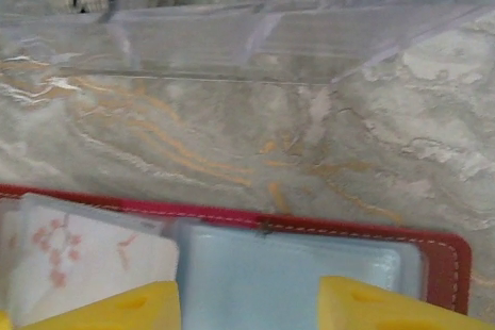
Prompt: What direction, left or right, puts the gripper in line with the blossom card @ [83, 252]?
Response: left

Prompt: What distance along the pointing axis separates the jaws from the blossom card @ [83, 252] in cm?
Response: 2.7 cm

